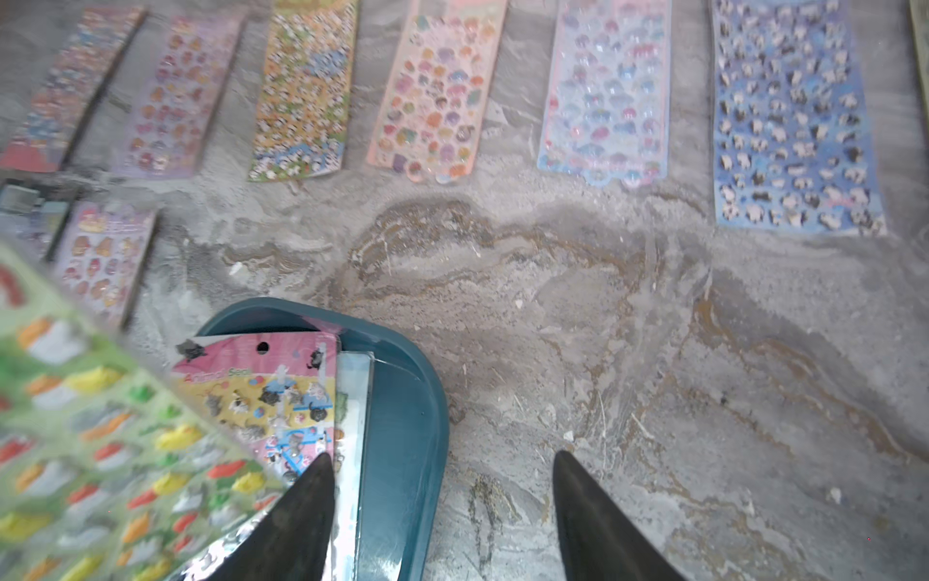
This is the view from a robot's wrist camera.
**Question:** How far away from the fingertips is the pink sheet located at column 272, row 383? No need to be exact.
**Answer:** The separation between the fingertips and the pink sheet located at column 272, row 383 measures 17 centimeters.

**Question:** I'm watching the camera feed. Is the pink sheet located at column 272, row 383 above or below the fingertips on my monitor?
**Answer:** In the picture, the pink sheet located at column 272, row 383 is above the fingertips.

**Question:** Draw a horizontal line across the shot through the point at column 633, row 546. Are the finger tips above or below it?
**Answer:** In the shot, the finger tips are above the point at column 633, row 546.

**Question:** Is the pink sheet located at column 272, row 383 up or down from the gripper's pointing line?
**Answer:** In gripper coordinates, the vertical direction toward the pink sheet located at column 272, row 383 is down.

